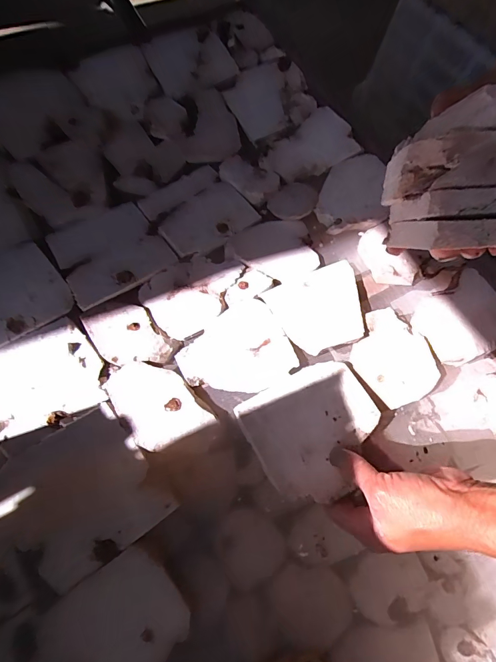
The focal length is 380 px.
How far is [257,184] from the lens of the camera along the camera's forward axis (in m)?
0.466

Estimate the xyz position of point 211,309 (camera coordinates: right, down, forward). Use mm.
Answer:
(-38, -22, 395)

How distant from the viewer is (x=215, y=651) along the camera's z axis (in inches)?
12.98

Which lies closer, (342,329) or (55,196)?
(342,329)

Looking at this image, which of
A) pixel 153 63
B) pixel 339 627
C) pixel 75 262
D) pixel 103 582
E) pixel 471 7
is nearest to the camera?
pixel 103 582

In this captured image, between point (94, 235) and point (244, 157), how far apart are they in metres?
0.212

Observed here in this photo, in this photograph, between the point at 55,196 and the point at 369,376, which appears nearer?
the point at 369,376

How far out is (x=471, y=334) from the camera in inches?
15.22

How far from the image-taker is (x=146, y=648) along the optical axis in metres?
0.289

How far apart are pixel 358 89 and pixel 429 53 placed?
240 mm

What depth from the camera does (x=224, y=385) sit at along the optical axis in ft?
1.175

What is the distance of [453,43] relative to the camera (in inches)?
32.85

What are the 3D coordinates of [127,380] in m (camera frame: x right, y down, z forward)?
(-0.111, 0.045, 0.351)

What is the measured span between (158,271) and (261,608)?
34.7 cm

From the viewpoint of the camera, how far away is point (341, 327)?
0.383 meters

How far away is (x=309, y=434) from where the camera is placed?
339mm

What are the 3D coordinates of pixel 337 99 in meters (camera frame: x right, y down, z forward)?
(0.269, -0.698, 1.151)

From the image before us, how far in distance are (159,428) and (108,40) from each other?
1.487 metres

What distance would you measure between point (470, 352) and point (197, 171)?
1.235ft

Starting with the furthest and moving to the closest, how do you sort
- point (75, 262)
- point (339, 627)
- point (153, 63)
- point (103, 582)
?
1. point (153, 63)
2. point (75, 262)
3. point (339, 627)
4. point (103, 582)

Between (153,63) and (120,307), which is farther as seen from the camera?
(153,63)

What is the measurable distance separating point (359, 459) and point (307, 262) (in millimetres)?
212

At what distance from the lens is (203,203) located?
459mm
